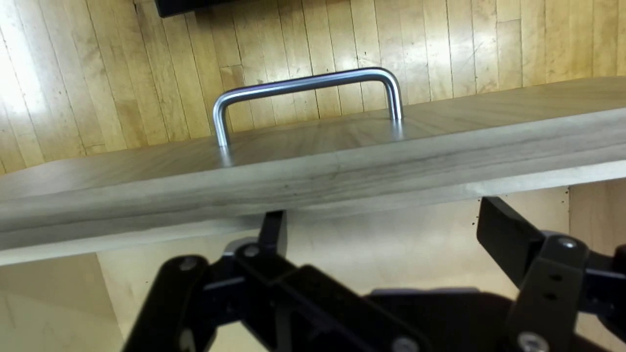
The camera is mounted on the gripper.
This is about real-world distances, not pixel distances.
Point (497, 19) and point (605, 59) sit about 29 centimetres from each other.
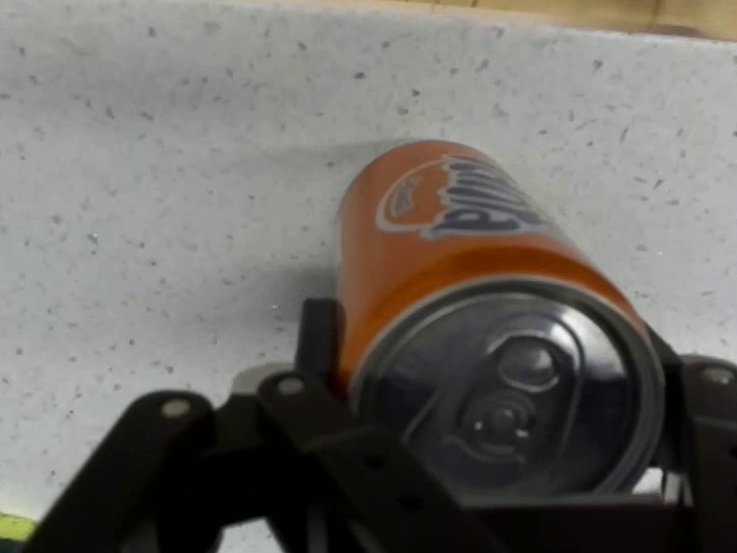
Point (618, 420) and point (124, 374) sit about 17 centimetres from each other.
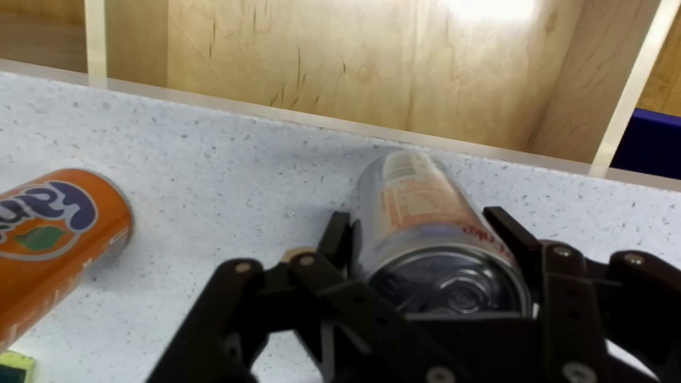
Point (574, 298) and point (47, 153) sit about 26 centimetres from each other.
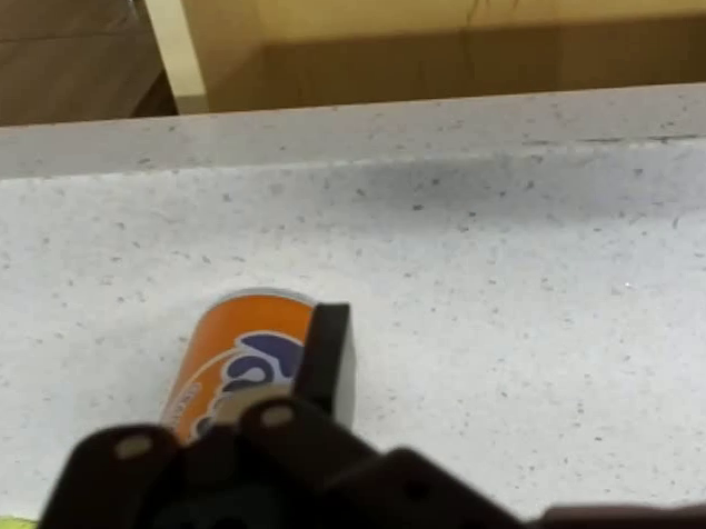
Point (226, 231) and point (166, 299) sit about 4 centimetres from each other.
